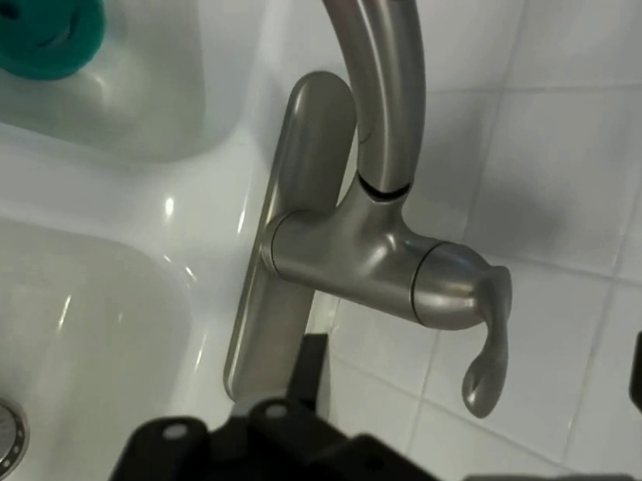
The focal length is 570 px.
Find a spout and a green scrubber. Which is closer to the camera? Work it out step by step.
Spout: pixel (377, 24), depth ≈ 21.0 cm
Green scrubber: pixel (36, 35), depth ≈ 43.5 cm
Comparison: 21.0 < 43.5
Closer: spout
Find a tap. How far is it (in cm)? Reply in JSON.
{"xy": [346, 252], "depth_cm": 33.9}
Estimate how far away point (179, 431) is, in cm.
10.7
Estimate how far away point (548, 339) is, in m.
0.346
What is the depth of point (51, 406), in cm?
51.2
